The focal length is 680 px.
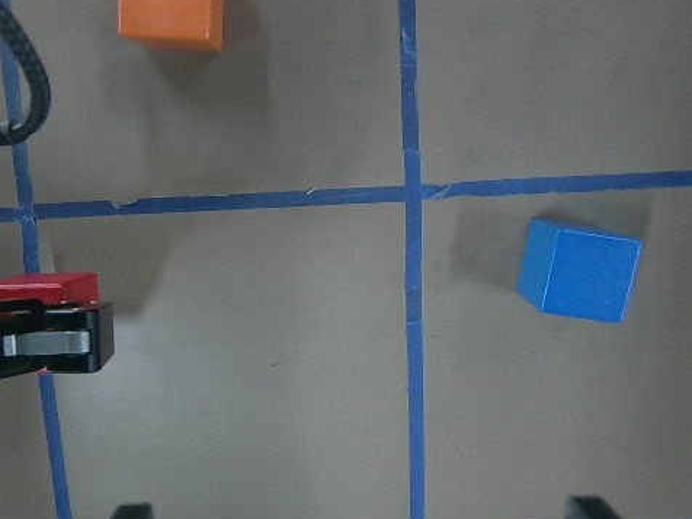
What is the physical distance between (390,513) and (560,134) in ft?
0.903

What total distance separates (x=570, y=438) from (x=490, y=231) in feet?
0.499

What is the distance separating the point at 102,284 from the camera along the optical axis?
430 millimetres

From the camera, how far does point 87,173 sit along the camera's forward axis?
418mm

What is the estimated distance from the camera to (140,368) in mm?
442

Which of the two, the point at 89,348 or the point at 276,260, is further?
the point at 276,260

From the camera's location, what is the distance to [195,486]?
45.8 cm

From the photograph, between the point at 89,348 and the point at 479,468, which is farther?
the point at 479,468

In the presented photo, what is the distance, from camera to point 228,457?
1.493ft

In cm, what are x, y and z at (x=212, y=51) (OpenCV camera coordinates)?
(-8.1, -12.6, 40.8)

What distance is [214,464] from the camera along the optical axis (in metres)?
0.456

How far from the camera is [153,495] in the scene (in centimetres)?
45.8

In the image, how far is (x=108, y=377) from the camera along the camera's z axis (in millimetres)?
442

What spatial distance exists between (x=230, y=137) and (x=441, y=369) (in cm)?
20.3

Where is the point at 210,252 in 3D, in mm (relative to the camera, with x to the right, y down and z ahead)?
(-87, -5, 430)

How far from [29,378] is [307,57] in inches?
10.95

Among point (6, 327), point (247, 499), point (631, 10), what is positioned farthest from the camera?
point (247, 499)

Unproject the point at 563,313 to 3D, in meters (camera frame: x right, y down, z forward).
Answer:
(0.124, 0.031, 0.394)

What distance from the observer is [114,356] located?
439 mm

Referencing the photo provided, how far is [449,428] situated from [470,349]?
5.6 centimetres

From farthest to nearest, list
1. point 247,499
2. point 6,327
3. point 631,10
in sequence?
point 247,499 → point 631,10 → point 6,327

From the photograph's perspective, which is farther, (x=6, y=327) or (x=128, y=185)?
(x=128, y=185)

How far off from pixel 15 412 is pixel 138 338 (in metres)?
0.102
